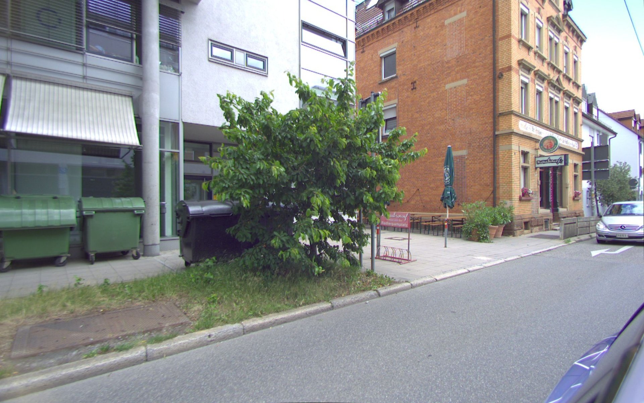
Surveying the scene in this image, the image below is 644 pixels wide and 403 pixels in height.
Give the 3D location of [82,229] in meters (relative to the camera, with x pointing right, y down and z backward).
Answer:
(-5.40, 0.70, -7.65)

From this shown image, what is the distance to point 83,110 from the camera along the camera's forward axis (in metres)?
7.61

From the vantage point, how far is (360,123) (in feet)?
17.4

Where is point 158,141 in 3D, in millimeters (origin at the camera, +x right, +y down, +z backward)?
(-4210, -1436, -8829)

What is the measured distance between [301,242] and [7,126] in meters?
6.06

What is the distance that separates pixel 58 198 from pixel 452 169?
13.5 m

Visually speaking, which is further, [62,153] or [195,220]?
[62,153]

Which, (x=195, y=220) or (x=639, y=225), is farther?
(x=639, y=225)

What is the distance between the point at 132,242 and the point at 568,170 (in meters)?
22.2

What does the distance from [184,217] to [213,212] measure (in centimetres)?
61

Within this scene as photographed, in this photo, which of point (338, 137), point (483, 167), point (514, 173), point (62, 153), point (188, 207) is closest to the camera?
point (338, 137)

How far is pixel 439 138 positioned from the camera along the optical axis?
16.9 metres

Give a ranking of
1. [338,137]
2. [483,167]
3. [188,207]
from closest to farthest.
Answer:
[338,137] → [188,207] → [483,167]

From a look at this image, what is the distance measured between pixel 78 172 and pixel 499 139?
1548 cm

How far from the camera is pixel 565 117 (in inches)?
737

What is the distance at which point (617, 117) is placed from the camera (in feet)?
135

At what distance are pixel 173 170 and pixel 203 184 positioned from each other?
5.44m

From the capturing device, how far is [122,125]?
789 centimetres

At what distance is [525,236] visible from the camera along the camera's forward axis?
45.1 ft

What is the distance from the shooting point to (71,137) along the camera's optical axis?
694 cm

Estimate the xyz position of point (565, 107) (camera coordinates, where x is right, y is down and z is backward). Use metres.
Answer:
(13.93, -4.87, -18.70)

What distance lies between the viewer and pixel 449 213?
570 inches

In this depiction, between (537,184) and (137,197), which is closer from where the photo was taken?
(137,197)
